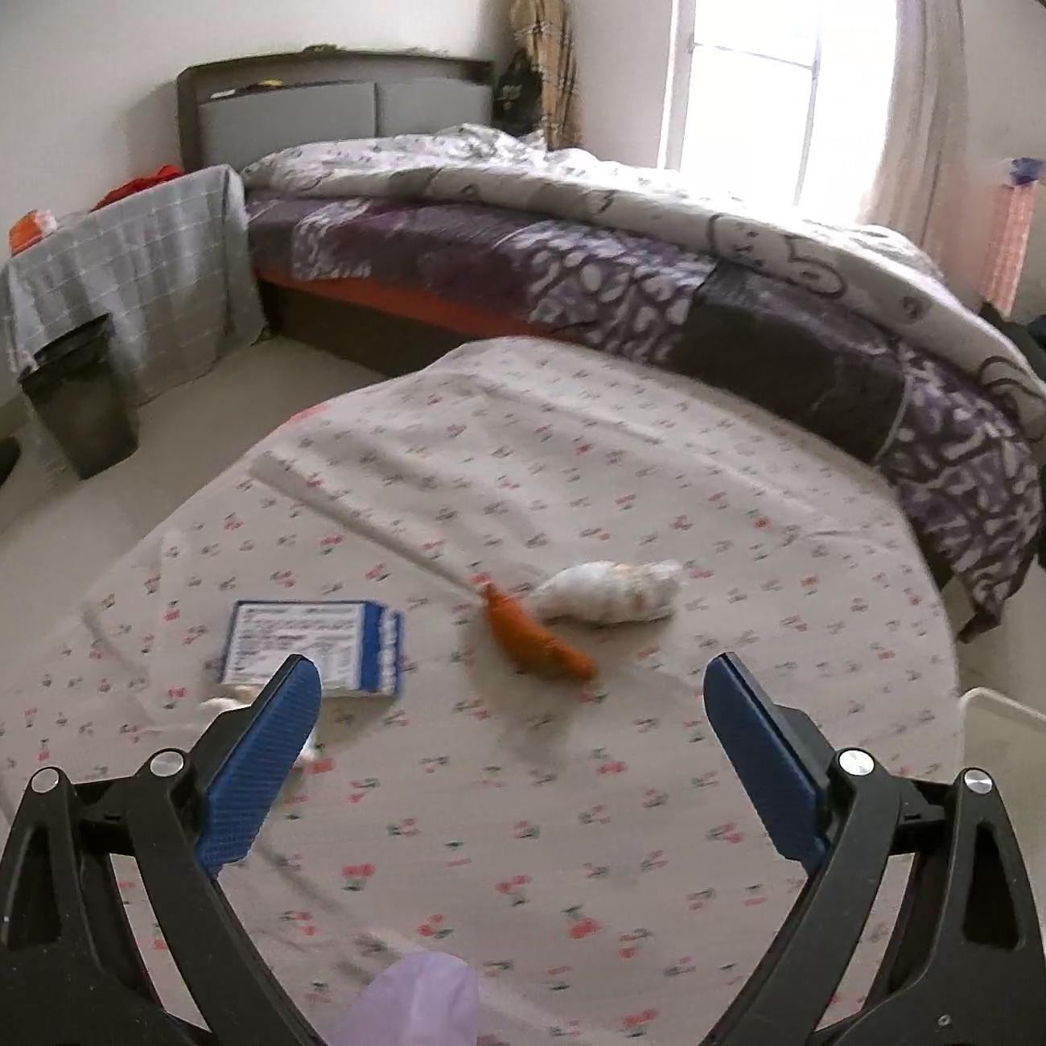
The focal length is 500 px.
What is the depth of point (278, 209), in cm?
96.1
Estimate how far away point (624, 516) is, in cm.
35.4
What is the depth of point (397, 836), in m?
0.203
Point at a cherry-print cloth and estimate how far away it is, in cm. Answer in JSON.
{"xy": [575, 840], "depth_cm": 20.5}
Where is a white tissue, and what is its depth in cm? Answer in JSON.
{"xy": [597, 594], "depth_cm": 27.7}
